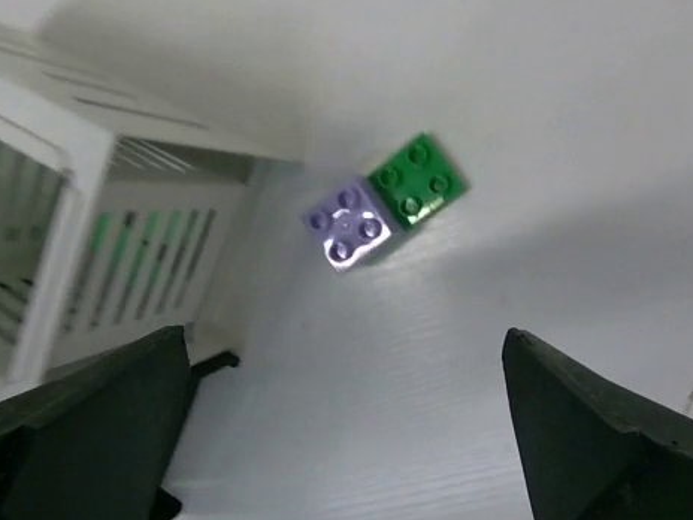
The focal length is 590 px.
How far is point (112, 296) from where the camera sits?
0.22 meters

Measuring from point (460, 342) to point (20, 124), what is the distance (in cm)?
19.5

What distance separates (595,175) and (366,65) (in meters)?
0.12

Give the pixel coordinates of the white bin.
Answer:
(24, 214)

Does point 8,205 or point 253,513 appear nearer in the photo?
point 8,205

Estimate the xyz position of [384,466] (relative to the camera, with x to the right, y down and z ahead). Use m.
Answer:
(0.019, 0.104, 0.292)

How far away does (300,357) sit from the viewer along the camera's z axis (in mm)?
303

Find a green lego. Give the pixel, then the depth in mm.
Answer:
(417, 180), 260 mm

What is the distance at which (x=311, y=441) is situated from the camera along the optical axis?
12.03 inches

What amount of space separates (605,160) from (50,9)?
31.3 centimetres

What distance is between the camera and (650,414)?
8.7cm

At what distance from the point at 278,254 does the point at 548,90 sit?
0.491 ft

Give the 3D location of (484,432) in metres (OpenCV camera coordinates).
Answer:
(0.065, 0.081, 0.272)

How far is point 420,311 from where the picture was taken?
10.90 inches

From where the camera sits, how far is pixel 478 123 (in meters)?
0.26

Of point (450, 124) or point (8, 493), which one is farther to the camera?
point (450, 124)

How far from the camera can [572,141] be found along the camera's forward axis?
0.803 feet

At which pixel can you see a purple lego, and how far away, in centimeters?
(353,230), 25.2 centimeters

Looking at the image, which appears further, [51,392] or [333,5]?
[333,5]

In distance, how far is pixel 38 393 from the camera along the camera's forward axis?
0.331 ft
